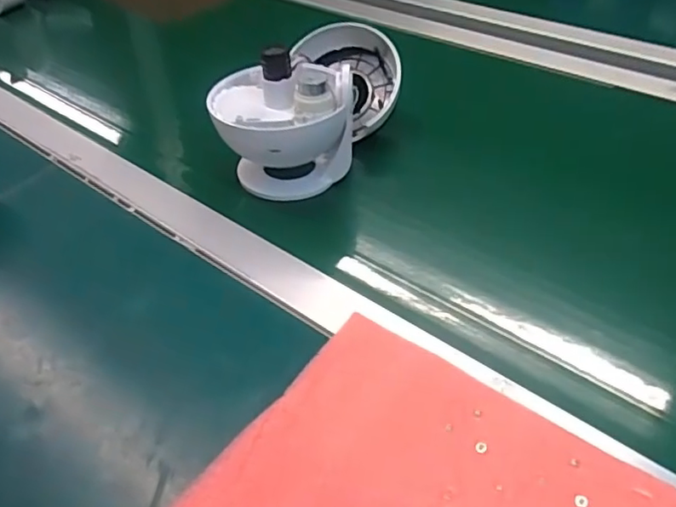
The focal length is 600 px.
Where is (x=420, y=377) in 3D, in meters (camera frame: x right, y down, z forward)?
(0.049, 0.073, 0.352)

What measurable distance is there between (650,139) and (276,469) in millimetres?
537

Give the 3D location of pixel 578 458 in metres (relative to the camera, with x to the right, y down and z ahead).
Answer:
(0.124, 0.106, 0.307)

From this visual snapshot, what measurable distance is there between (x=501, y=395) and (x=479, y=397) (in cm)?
1.4

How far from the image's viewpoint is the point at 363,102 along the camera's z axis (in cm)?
57.9

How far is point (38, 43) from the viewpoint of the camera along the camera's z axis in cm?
96.4

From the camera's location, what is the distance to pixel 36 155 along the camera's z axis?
580 millimetres

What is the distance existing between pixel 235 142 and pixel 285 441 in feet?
0.84

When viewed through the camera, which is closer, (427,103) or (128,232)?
(128,232)

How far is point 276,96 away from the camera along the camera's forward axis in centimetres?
48.1

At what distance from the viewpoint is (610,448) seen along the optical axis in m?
0.31

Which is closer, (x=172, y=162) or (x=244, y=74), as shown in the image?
(x=244, y=74)

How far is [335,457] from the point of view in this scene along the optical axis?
1.038ft

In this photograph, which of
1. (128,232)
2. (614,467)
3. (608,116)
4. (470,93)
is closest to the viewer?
(614,467)

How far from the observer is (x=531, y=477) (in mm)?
304

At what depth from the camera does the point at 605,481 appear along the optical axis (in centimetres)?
29.6

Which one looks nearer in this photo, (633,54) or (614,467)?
(614,467)

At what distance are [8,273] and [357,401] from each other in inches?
11.82

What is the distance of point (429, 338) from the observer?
381mm

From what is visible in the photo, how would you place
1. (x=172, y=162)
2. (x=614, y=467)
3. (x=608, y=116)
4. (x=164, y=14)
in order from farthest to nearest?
(x=172, y=162), (x=164, y=14), (x=608, y=116), (x=614, y=467)

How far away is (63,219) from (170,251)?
112 mm

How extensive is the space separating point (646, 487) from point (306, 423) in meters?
0.17

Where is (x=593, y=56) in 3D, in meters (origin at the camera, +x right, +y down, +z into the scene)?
(0.302, -0.232, 0.702)
